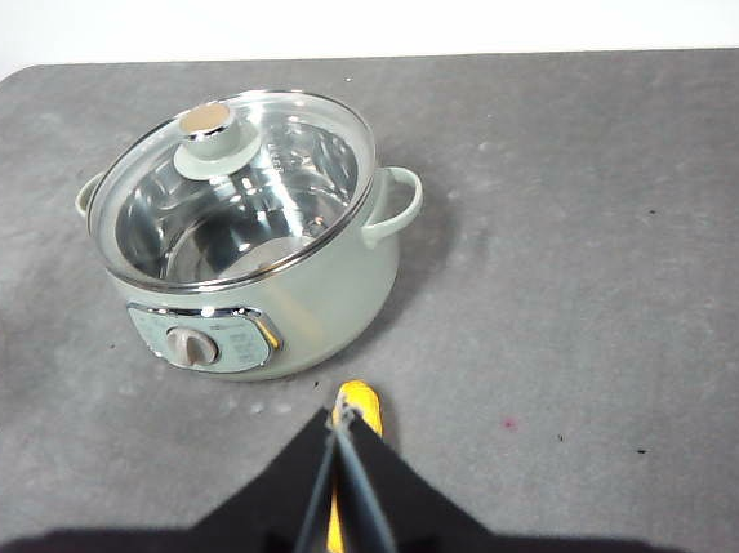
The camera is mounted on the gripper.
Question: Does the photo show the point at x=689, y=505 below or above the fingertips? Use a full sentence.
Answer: In the photo, the point at x=689, y=505 is below the fingertips.

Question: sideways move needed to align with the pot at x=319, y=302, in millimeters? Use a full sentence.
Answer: Lining my fingers up with the pot at x=319, y=302 takes a sideways move of 17 millimeters to the left.

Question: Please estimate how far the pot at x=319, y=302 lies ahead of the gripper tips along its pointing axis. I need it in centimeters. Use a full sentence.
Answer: The along-axis distance from the fingertips to the pot at x=319, y=302 works out to 28.7 centimeters.

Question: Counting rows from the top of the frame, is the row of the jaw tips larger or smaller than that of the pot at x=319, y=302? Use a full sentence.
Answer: The row number is larger for the jaw tips.

